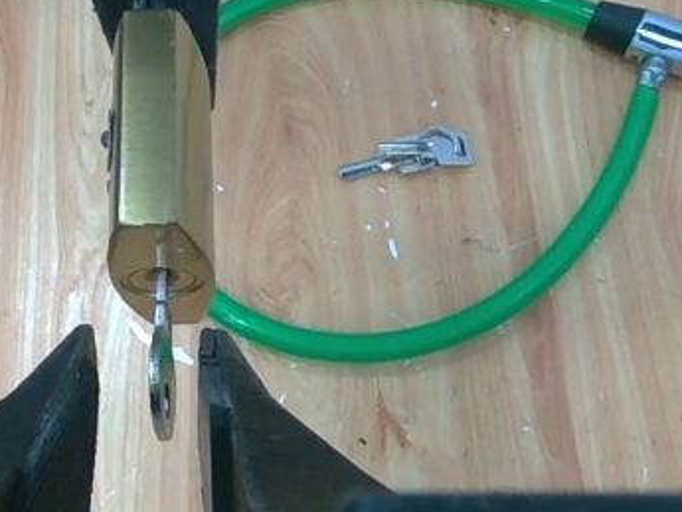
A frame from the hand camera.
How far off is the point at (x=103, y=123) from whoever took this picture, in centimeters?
About 37.9 centimeters.
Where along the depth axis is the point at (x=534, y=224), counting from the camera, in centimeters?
About 37.8 centimeters.
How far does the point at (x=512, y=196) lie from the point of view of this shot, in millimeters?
About 381 millimeters.
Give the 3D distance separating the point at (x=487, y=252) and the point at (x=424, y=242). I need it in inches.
About 1.0 inches.
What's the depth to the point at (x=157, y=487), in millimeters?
About 335 millimeters.
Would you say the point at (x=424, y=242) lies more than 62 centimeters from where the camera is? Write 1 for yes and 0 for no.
0
